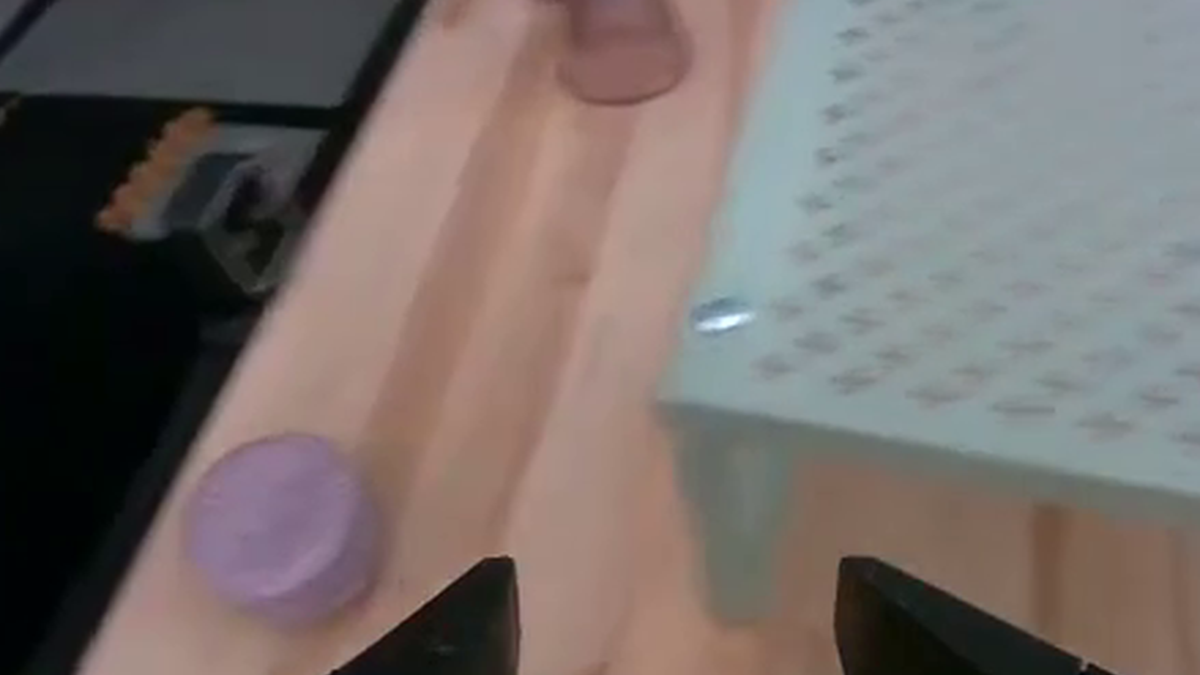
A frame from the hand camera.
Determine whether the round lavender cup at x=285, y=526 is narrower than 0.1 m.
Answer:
yes
